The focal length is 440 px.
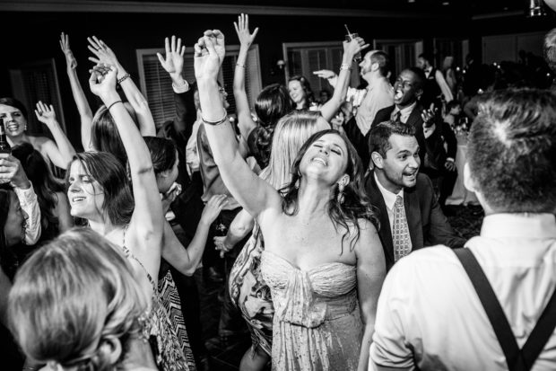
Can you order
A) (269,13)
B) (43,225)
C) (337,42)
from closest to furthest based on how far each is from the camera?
(43,225)
(269,13)
(337,42)

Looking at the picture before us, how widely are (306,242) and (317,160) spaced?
32 cm

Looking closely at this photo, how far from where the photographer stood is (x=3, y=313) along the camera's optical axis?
1.49 meters

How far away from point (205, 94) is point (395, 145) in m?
1.14

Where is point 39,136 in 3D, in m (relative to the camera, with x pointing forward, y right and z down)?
(3.20, -1.73, -0.35)

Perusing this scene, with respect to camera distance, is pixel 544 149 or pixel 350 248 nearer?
pixel 544 149

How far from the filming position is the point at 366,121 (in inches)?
143

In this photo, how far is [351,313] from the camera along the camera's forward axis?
1704 mm

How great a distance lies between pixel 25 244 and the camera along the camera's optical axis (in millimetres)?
2090

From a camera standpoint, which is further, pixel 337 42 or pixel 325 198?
pixel 337 42

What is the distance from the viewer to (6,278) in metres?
1.53

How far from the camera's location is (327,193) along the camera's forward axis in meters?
1.75

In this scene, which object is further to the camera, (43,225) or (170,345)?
(43,225)

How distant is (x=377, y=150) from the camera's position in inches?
90.9

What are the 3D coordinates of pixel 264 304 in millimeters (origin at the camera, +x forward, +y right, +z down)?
(1865, -55, 505)

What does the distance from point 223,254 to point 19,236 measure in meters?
1.05

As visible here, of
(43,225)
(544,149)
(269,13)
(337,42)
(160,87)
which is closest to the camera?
(544,149)

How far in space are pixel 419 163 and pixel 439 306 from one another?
55.2 inches

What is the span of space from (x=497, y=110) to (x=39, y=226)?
207cm

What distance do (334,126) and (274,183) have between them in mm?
2035

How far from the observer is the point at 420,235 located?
2.17 metres

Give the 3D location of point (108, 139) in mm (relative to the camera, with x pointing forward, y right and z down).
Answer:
(2129, -816, -221)

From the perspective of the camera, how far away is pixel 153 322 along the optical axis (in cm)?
120
